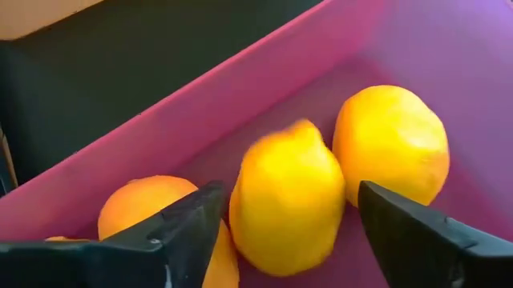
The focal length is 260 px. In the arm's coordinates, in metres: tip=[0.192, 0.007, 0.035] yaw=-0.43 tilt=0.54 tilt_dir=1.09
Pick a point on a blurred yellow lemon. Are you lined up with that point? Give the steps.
Blurred yellow lemon: at (288, 204)
Spot straight below the gripper: (282, 191)
Gap right in the image ≈ 0.002 m
Gap up in the image ≈ -0.005 m
Image right, in the arm's axes = (cos(yaw), sin(yaw)) = (cos(-0.43), sin(-0.43)) = (0.909, -0.417)
Image up, in the arm's axes = (-sin(yaw), cos(yaw)) = (0.417, 0.909)
Move = gap right × image right + gap up × image up = 0.002 × (0.909, -0.417) + (-0.005) × (0.417, 0.909) = (0.000, -0.005) m
New position = tip + move = (0.192, 0.007) + (0.000, -0.005) = (0.192, 0.002) m
Length of the move = √(0.000² + (-0.005)²) = 0.005 m
Lined up (within 0.02 m)? 0.005 < 0.02, so yes
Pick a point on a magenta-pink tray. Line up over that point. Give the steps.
Magenta-pink tray: at (240, 104)
Spot straight below the gripper: (282, 191)
Gap right in the image ≈ -0.019 m
Gap up in the image ≈ 0.047 m
Image right, in the arm's axes = (cos(yaw), sin(yaw)) = (cos(-0.43), sin(-0.43)) = (0.909, -0.417)
Image up, in the arm's axes = (-sin(yaw), cos(yaw)) = (0.417, 0.909)
Move = gap right × image right + gap up × image up = -0.019 × (0.909, -0.417) + 0.047 × (0.417, 0.909) = (0.002, 0.051) m
New position = tip + move = (0.192, 0.007) + (0.002, 0.051) = (0.194, 0.058) m
Length of the move = √(0.002² + 0.051²) = 0.051 m
Lined up before moving (within 0.02 m)? 0.051 ≥ 0.02, so no
